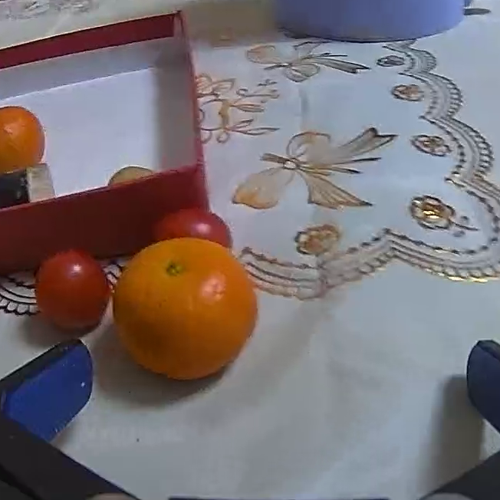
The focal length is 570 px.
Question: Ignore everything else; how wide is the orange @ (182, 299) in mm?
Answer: 42

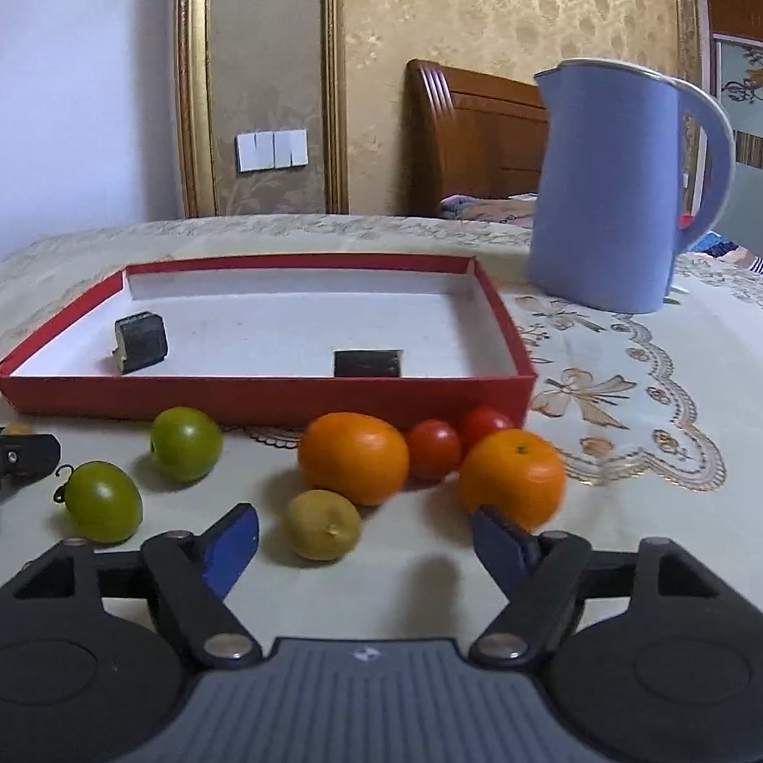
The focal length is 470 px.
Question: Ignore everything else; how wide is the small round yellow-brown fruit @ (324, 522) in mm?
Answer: 27

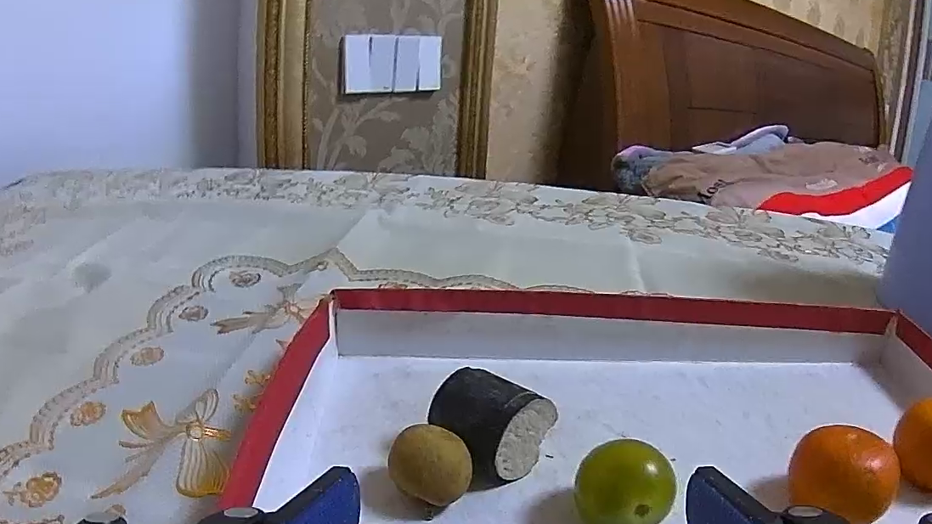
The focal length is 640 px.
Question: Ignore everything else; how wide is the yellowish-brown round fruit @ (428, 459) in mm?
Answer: 29

